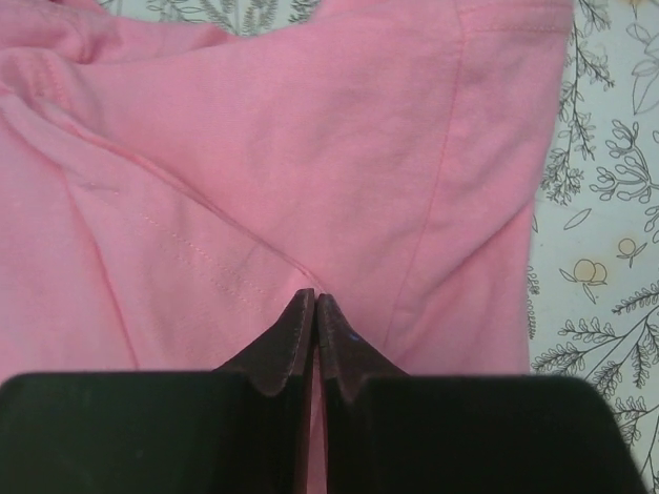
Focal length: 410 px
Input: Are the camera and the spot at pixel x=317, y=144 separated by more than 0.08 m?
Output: yes
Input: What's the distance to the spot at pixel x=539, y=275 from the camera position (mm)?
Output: Somewhere near 172 mm.
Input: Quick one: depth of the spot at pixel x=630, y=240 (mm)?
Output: 173 mm or so.
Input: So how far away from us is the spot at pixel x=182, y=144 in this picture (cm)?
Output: Somewhere near 15.8 cm.
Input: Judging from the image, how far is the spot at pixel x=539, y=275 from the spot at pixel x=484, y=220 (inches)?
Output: Roughly 1.7 in.
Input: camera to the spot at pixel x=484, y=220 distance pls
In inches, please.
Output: Estimated at 6.0 in.
